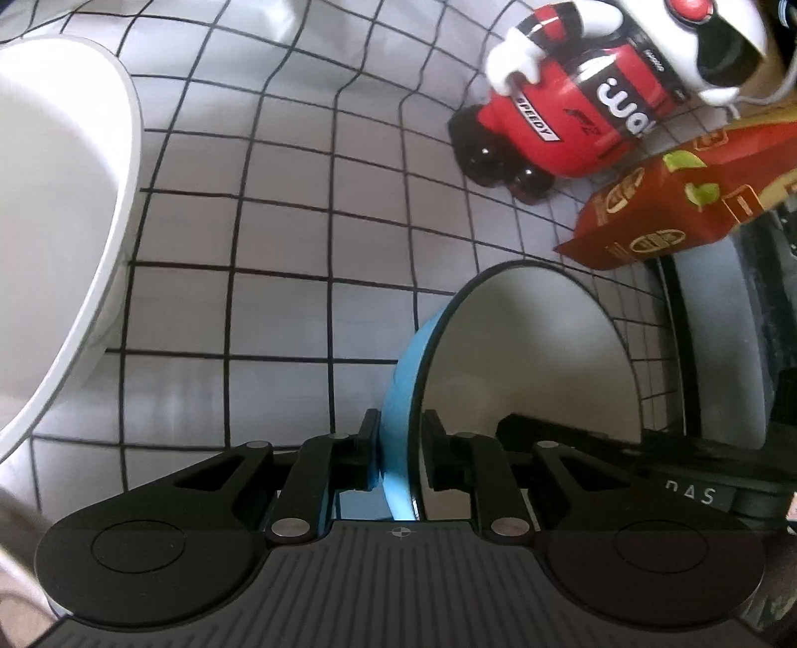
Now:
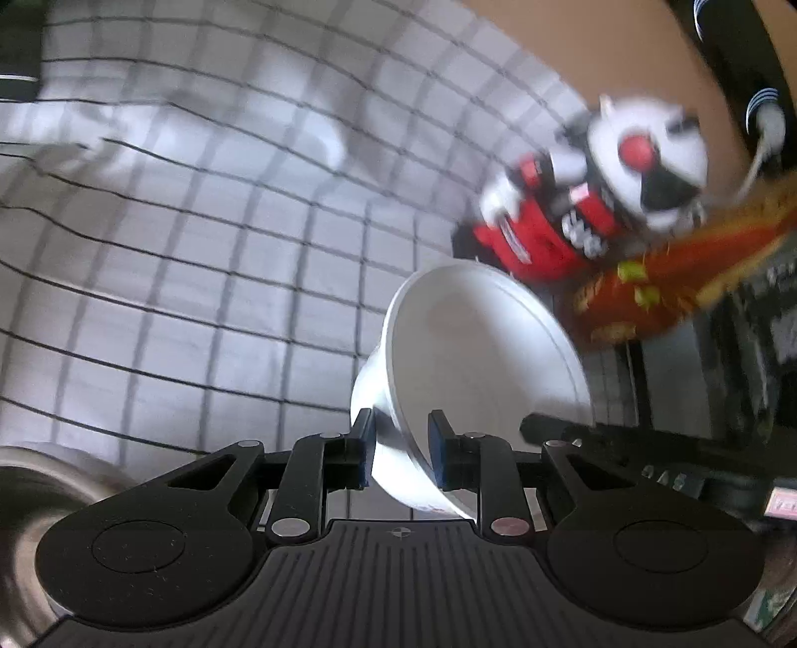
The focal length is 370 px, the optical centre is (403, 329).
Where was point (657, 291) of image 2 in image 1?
[716, 187]
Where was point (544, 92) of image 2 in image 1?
out of view
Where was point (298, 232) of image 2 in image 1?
[244, 128]
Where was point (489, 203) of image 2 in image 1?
[499, 68]
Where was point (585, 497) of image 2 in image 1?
on the gripper
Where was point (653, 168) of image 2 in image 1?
[710, 20]
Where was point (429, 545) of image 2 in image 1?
on the gripper
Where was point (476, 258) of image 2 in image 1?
[484, 149]
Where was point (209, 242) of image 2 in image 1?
hidden
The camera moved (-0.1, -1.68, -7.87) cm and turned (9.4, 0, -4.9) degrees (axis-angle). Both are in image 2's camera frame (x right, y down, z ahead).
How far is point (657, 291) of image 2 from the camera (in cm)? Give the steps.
Same point in image 1: (716, 187)
Lens distortion: too large to triangulate
Depth by eye: about 25.0 cm
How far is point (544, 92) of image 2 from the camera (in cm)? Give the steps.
Same point in image 1: out of view, so can't triangulate
Depth by eye: about 25.9 cm
